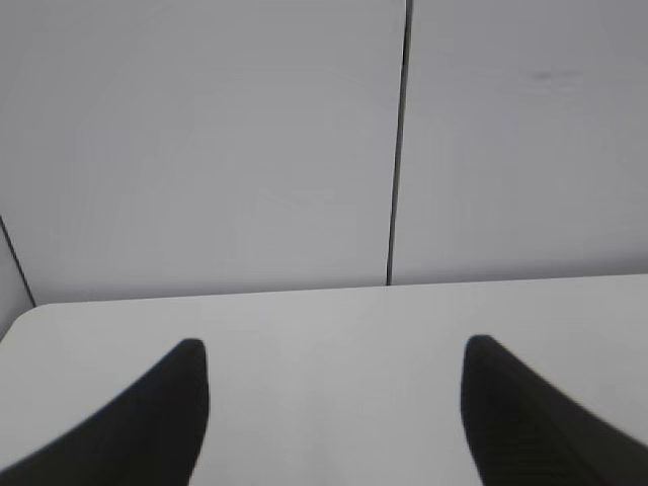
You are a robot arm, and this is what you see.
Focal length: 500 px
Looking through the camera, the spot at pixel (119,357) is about 18.4 in away.
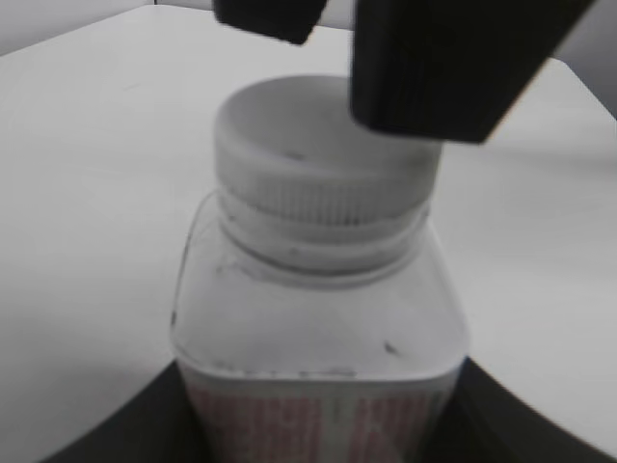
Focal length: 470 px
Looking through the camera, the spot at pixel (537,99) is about 18.4 in away.
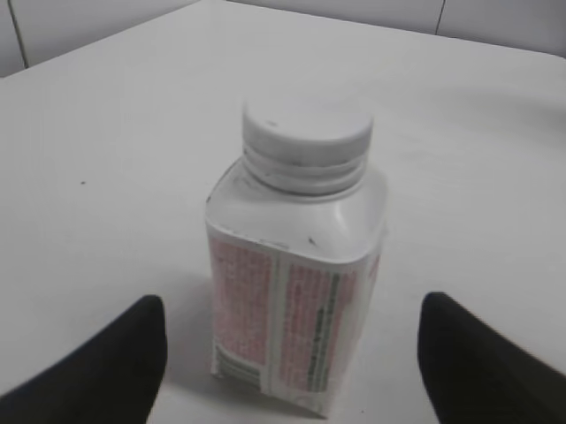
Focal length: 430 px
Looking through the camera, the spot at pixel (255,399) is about 7.6 in away.
